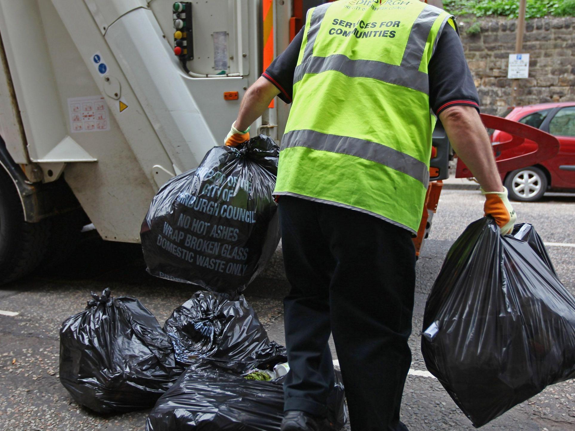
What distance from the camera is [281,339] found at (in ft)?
9.80

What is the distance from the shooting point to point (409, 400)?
2.45m

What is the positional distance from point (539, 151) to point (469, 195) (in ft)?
18.4

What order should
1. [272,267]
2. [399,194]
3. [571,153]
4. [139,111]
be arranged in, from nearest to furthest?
[399,194] → [139,111] → [272,267] → [571,153]

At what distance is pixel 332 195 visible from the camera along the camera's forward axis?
5.69 ft

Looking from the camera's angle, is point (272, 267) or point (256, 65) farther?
point (272, 267)

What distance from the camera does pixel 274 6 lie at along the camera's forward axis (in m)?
3.33

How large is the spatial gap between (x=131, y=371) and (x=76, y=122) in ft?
5.95

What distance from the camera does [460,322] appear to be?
177 cm

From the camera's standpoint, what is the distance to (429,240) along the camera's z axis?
5.49 metres

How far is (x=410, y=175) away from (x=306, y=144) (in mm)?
329

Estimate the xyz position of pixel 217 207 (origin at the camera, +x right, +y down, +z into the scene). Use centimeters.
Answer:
(-28, -3, 237)

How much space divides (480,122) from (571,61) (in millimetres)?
11701

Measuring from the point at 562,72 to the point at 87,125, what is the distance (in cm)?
1101

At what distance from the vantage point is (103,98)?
131 inches

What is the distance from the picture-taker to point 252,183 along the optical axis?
240 cm

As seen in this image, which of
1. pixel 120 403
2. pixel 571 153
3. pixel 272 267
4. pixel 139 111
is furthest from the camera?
pixel 571 153

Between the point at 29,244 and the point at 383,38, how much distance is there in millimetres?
2786

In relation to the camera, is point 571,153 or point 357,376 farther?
point 571,153

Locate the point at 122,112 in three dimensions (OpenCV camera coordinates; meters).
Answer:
(-0.93, -0.58, 3.28)

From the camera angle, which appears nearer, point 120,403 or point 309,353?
point 309,353

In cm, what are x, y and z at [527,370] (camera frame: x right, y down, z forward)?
(69, 45, 172)

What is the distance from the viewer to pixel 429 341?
1.80 metres
